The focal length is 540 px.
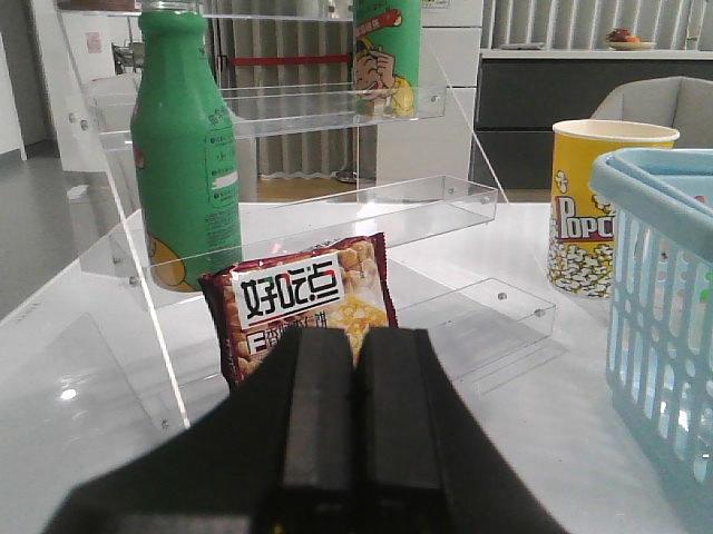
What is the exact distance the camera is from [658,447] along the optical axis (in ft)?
1.169

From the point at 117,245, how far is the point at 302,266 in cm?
13.5

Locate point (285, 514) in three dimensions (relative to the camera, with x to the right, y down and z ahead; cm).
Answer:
(-0.9, 3.5, 7.2)

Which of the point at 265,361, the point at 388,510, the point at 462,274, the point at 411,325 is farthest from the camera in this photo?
the point at 462,274

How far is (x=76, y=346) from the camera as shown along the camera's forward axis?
0.505 m

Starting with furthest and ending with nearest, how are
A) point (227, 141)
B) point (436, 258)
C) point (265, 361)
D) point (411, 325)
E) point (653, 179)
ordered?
point (436, 258), point (411, 325), point (227, 141), point (653, 179), point (265, 361)

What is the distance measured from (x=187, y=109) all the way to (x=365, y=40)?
23.2cm

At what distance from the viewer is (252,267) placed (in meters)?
0.355

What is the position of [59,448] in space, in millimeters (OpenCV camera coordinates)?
(-205, 142, 378)

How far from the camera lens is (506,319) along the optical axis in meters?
0.554

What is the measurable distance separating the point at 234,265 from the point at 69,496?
300mm

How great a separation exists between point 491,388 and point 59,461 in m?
0.319

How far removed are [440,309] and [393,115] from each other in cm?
20.7

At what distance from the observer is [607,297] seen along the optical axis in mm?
595

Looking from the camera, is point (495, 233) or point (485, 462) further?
point (495, 233)

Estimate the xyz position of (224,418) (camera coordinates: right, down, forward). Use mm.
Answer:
(-19, 26, 80)

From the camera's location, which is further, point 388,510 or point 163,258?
point 163,258

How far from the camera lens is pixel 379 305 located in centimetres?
41.0

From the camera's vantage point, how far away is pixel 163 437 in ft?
1.272

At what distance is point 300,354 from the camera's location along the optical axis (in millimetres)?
103

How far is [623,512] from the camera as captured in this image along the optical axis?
0.330 metres

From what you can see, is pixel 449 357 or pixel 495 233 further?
pixel 495 233

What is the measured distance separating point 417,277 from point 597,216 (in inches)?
8.17
